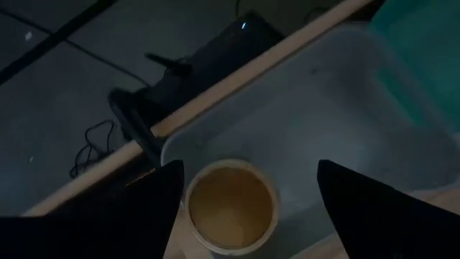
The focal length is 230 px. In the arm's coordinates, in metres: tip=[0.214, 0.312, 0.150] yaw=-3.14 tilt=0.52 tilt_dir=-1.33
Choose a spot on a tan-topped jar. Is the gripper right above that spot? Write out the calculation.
Tan-topped jar: at (231, 205)
Where the gripper would land: (255, 171)
Error right in the image ≈ -0.016 m
Error up in the image ≈ -0.022 m
Image right, in the arm's axes = (cos(yaw), sin(yaw)) = (cos(-3.14), sin(-3.14)) = (-1.000, -0.002)
Image up, in the arm's axes = (-sin(yaw), cos(yaw)) = (0.002, -1.000)
Move = error right × image right + error up × image up = -0.016 × (-1.000, -0.002) + (-0.022) × (0.002, -1.000) = (0.016, 0.022) m
Target = tip + move = (0.214, 0.312) + (0.016, 0.022) = (0.230, 0.334) m
Length of the move = √(0.016² + 0.022²) = 0.027 m
Lined up (within 0.02 m)? 0.027 ≥ 0.02, so no
